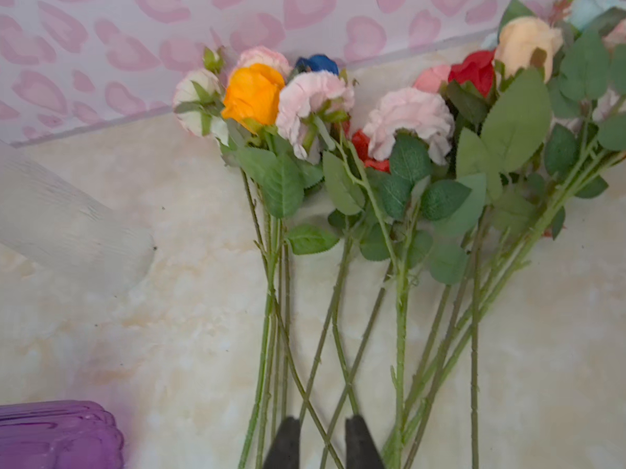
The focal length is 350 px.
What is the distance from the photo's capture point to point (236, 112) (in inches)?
14.21

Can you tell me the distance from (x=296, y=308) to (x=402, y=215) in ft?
0.428

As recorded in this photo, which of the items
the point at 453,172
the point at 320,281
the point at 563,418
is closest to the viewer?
the point at 563,418

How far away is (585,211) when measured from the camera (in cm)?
30.2

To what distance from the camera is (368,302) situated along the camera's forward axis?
0.320m

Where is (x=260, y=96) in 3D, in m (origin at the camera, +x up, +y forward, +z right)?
(0.127, 0.350, -0.051)

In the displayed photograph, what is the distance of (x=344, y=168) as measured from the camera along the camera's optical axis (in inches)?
12.31

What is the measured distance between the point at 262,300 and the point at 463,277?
187 mm

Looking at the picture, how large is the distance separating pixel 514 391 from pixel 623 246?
14.6cm

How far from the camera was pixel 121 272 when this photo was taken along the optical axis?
1.252 ft

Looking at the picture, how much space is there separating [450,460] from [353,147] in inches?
9.69

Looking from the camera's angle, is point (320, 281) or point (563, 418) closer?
point (563, 418)

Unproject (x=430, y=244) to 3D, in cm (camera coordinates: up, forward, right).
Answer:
(-0.8, 27.4, 9.3)

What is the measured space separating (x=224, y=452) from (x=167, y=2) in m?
0.471

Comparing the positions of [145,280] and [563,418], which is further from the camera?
[145,280]

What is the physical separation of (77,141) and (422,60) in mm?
529

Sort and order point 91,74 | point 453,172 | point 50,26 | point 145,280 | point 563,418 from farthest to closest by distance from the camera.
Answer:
point 91,74 → point 50,26 → point 145,280 → point 453,172 → point 563,418

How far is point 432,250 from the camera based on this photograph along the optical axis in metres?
0.274

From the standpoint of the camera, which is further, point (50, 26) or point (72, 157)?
point (72, 157)

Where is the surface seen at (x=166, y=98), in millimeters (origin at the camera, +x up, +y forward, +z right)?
(199, 555, -229)

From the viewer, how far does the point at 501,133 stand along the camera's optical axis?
0.841 feet

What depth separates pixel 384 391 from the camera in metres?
0.284

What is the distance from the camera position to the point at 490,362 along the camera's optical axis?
0.272 metres
